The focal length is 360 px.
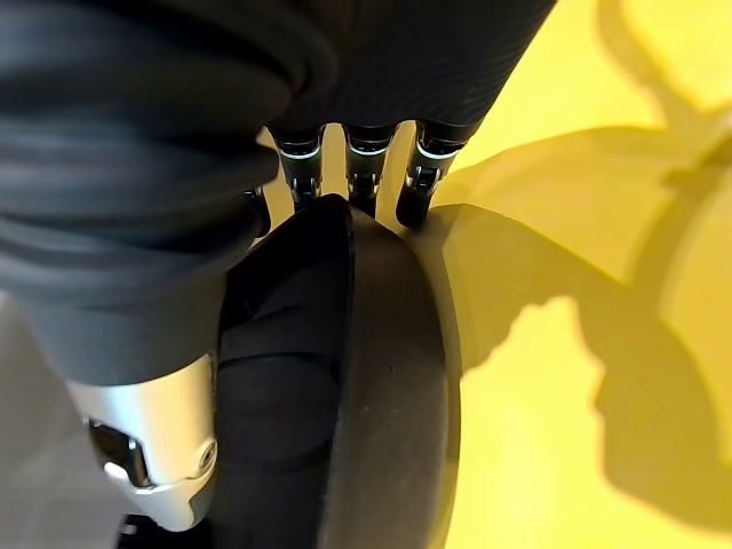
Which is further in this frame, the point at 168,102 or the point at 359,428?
the point at 359,428

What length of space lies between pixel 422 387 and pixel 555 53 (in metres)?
0.134

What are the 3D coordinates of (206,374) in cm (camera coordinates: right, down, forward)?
(-3.0, 1.7, 7.5)

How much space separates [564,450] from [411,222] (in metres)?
0.105

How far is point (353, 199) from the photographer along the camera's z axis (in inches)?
6.39

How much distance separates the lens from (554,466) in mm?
110

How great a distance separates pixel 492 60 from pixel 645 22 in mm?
92

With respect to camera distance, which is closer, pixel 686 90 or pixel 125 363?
pixel 125 363

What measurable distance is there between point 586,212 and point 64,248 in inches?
5.41

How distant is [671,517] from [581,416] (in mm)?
29

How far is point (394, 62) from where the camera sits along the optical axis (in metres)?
0.068

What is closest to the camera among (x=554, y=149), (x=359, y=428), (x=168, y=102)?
(x=168, y=102)

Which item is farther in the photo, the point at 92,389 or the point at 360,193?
the point at 360,193

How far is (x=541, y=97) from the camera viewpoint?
13.9 centimetres

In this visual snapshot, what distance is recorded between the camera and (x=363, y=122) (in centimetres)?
8.8

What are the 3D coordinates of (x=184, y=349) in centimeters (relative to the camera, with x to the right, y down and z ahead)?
(-3.0, 1.1, 6.6)

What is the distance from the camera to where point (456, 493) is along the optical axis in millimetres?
127

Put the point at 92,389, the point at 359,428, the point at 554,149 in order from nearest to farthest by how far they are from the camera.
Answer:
the point at 92,389 → the point at 359,428 → the point at 554,149

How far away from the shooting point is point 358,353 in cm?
10.4

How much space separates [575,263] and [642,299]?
21 millimetres

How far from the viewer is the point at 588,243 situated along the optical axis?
0.117m

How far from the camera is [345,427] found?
0.095m

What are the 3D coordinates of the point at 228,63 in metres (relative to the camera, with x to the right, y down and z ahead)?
(-0.015, -0.028, 0.044)
